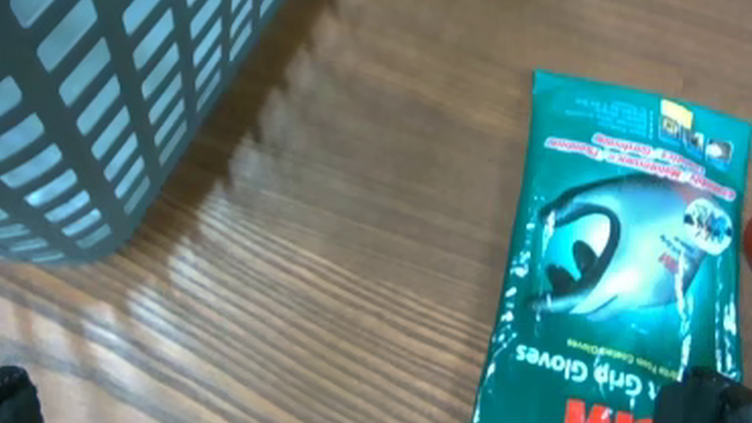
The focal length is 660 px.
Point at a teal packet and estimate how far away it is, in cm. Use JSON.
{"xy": [616, 308], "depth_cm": 35.5}
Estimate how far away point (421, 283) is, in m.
0.37
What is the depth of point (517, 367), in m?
0.34
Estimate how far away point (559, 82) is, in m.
0.42
